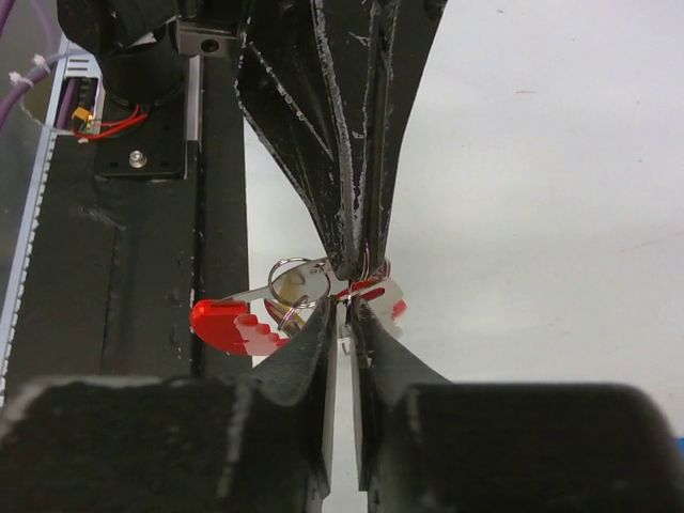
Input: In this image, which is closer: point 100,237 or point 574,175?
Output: point 100,237
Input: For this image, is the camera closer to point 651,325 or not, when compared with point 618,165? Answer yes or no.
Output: yes
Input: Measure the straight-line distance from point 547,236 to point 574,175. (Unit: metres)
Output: 0.088m
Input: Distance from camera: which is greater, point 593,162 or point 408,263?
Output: point 593,162
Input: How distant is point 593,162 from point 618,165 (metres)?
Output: 0.030m
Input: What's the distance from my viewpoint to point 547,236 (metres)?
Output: 0.389m
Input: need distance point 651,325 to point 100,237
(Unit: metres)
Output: 0.470m
